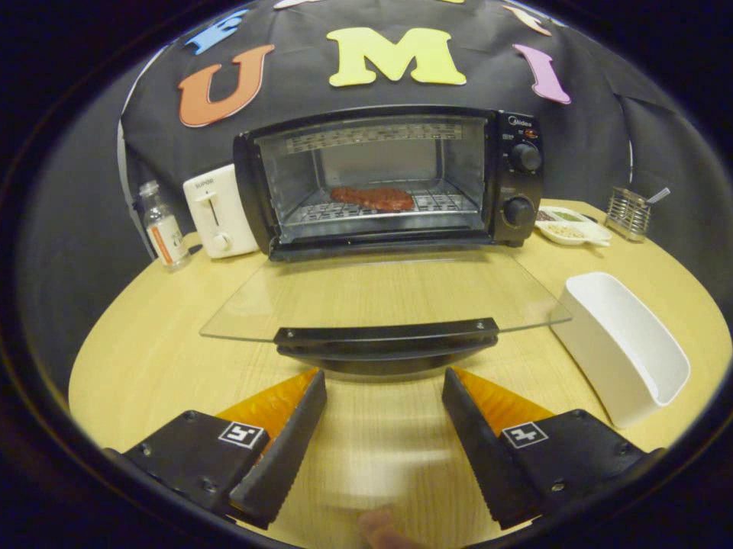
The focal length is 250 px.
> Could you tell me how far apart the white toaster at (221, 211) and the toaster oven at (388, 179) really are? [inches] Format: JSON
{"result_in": 12.2}
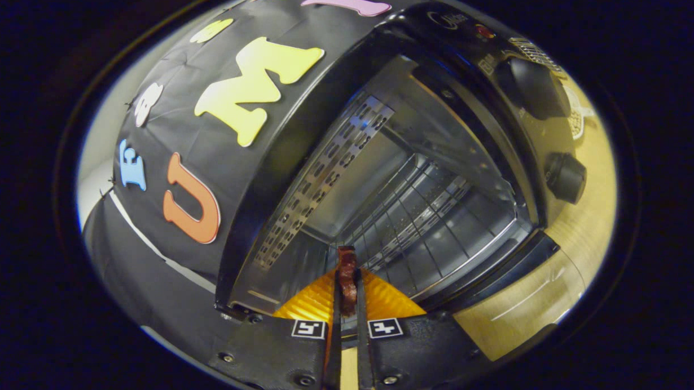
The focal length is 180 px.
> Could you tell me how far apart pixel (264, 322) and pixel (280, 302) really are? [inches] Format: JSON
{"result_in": 5.3}
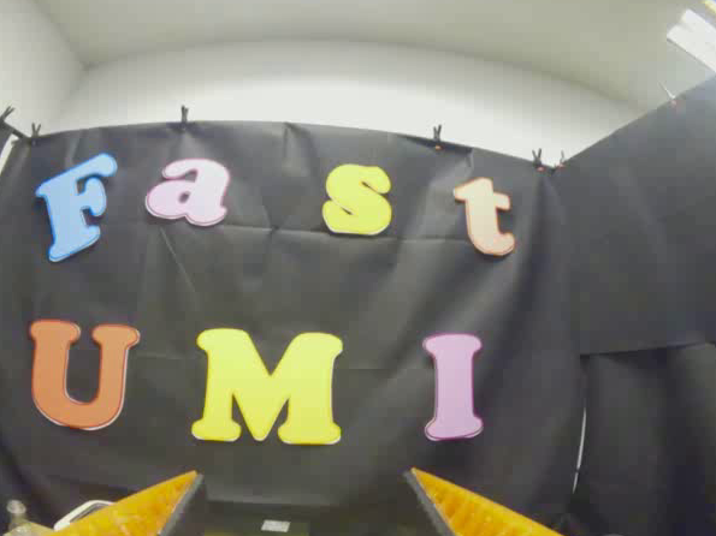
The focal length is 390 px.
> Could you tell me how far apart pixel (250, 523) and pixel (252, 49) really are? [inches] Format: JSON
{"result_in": 99.5}
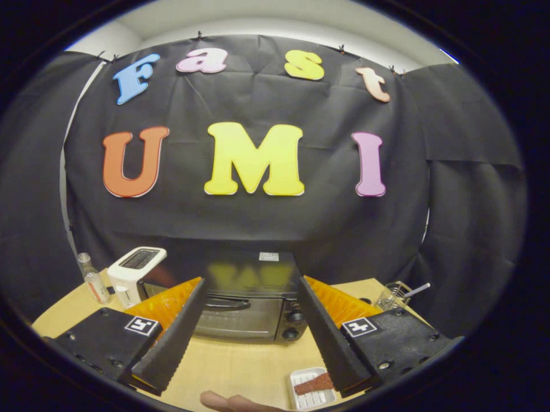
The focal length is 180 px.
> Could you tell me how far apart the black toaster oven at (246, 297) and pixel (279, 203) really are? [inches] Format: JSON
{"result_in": 16.7}
